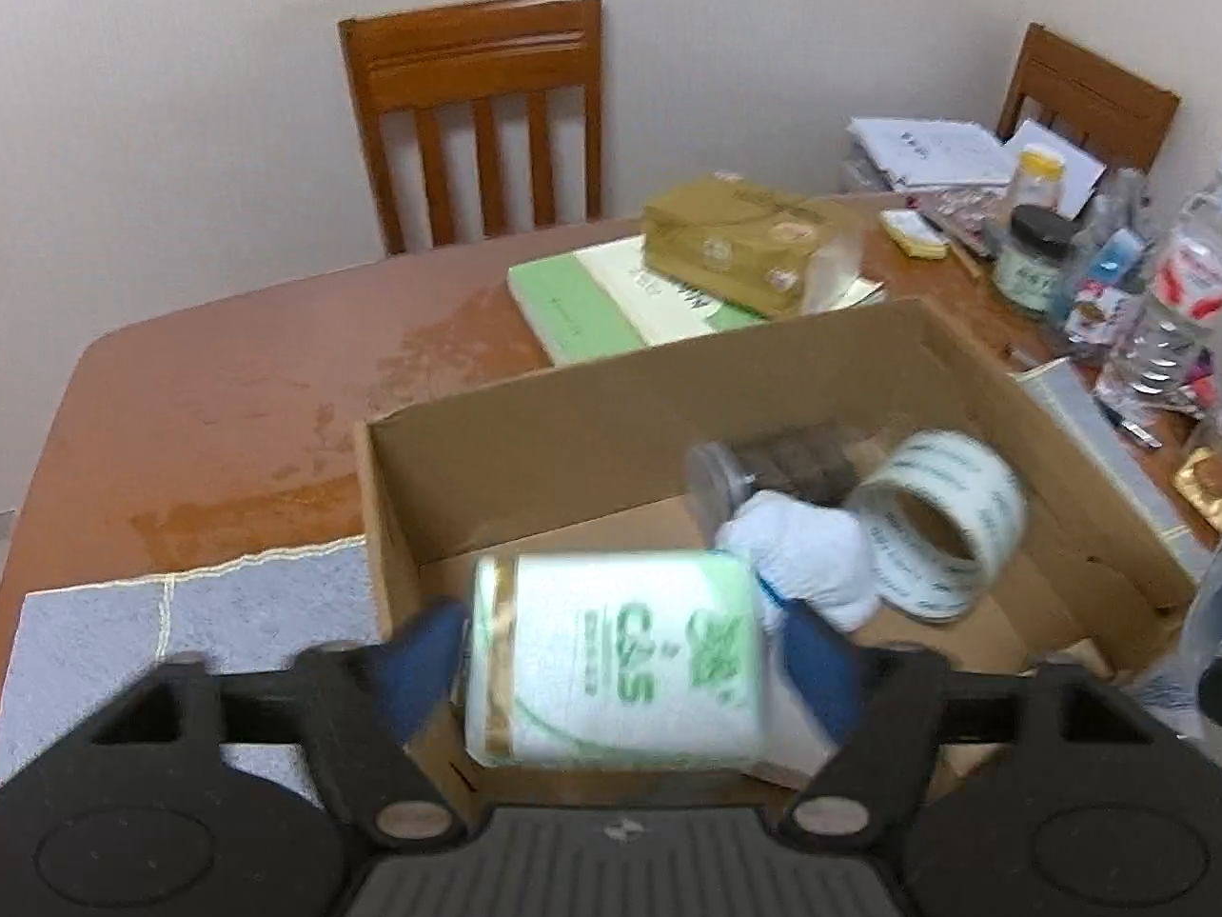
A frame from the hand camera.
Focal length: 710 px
[request] If a crop mistakenly cut the white sock at pixel [806, 559] out of the photo, which half was removed, right or left?
A: right
B: left
[reply] A
[request] With view-space z negative in front of the camera, would the white sock at pixel [806, 559] or the tissue pack at pixel [620, 659] have a z of smaller magnitude? Choose the white sock at pixel [806, 559] or the tissue pack at pixel [620, 659].
A: the tissue pack
B: the white sock
[reply] A
[request] A robot must reject the incorrect claim about distance to the camera. Which does it reject: the tissue pack at pixel [620, 659] is nearer or the white sock at pixel [806, 559] is nearer?
A: the tissue pack is nearer
B: the white sock is nearer
[reply] B
[request] If you read the photo like a line of Hebrew text, does the white sock at pixel [806, 559] come after or before the middle?
A: after
B: before
[reply] B
